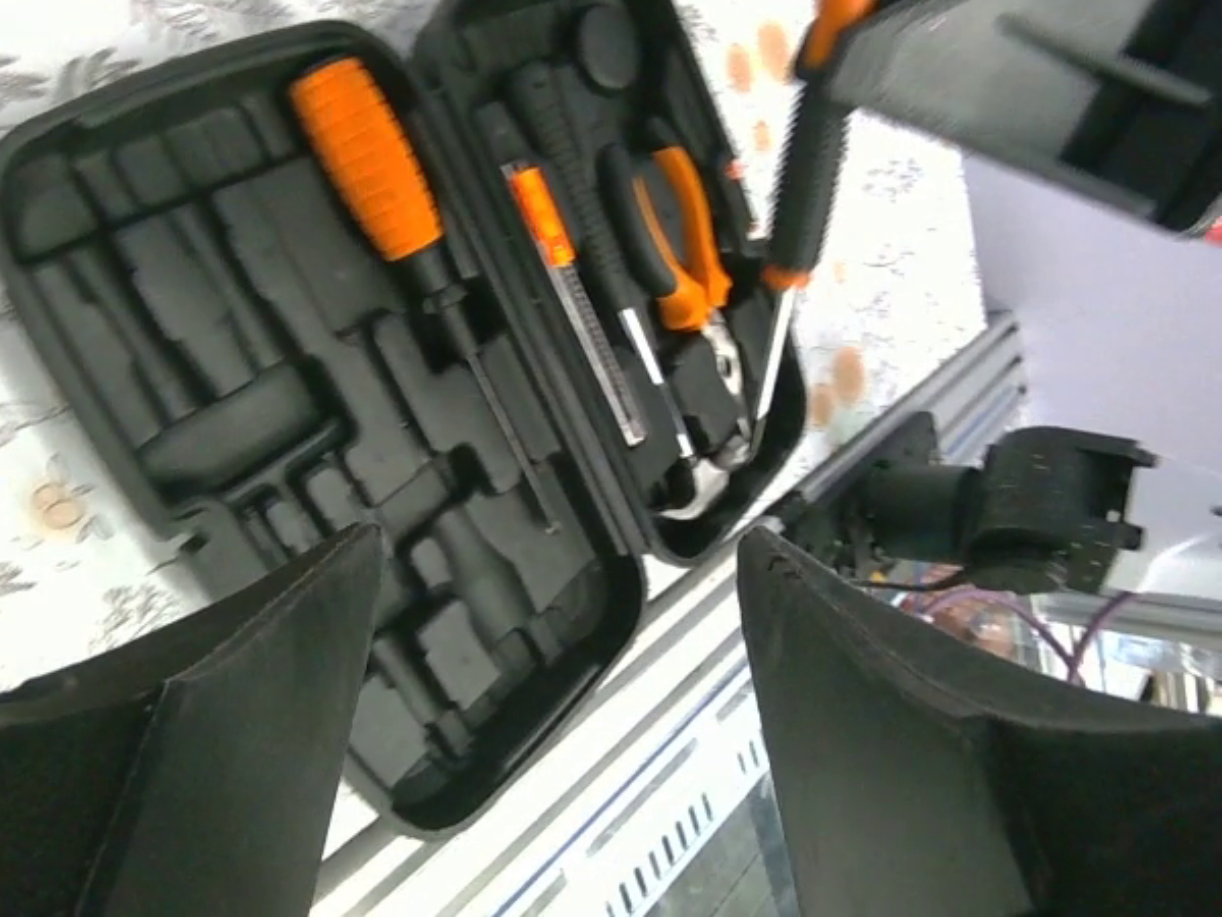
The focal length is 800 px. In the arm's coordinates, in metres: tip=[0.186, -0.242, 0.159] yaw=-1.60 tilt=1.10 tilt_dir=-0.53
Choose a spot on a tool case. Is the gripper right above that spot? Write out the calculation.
Tool case: pixel (273, 398)
Spot straight below the gripper: (284, 506)
Offset right in the image ≈ 0.001 m
Offset up in the image ≈ 0.034 m
Image right, in the arm's axes = (cos(yaw), sin(yaw)) = (cos(-1.60), sin(-1.60)) = (-0.029, -1.000)
Image up, in the arm's axes = (-sin(yaw), cos(yaw)) = (1.000, -0.029)
Move = offset right × image right + offset up × image up = 0.001 × (-0.029, -1.000) + 0.034 × (1.000, -0.029) = (0.034, -0.002) m
New position = tip + move = (0.186, -0.242) + (0.034, -0.002) = (0.220, -0.244) m
Distance to move = √(0.034² + (-0.002)²) = 0.034 m
Lined up (within 0.02 m)? 0.034 ≥ 0.02, so no
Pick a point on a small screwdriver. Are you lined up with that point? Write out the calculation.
Small screwdriver: pixel (351, 123)
Spot straight below the gripper: (284, 506)
Offset right in the image ≈ 0.017 m
Offset up in the image ≈ 0.120 m
Image right, in the arm's axes = (cos(yaw), sin(yaw)) = (cos(-1.60), sin(-1.60)) = (-0.029, -1.000)
Image up, in the arm's axes = (-sin(yaw), cos(yaw)) = (1.000, -0.029)
Move = offset right × image right + offset up × image up = 0.017 × (-0.029, -1.000) + 0.120 × (1.000, -0.029) = (0.120, -0.020) m
New position = tip + move = (0.186, -0.242) + (0.120, -0.020) = (0.306, -0.262) m
Distance to move = √(0.120² + (-0.020)²) = 0.122 m
Lined up (within 0.02 m)? 0.122 ≥ 0.02, so no
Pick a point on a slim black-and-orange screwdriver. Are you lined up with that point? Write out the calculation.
Slim black-and-orange screwdriver: pixel (817, 141)
Spot straight below the gripper: (284, 506)
Offset right in the image ≈ 0.043 m
Offset up in the image ≈ 0.079 m
Image right, in the arm's axes = (cos(yaw), sin(yaw)) = (cos(-1.60), sin(-1.60)) = (-0.029, -1.000)
Image up, in the arm's axes = (-sin(yaw), cos(yaw)) = (1.000, -0.029)
Move = offset right × image right + offset up × image up = 0.043 × (-0.029, -1.000) + 0.079 × (1.000, -0.029) = (0.078, -0.045) m
New position = tip + move = (0.186, -0.242) + (0.078, -0.045) = (0.264, -0.287) m
Distance to move = √(0.078² + (-0.045)²) = 0.090 m
Lined up (within 0.02 m)? 0.090 ≥ 0.02, so no
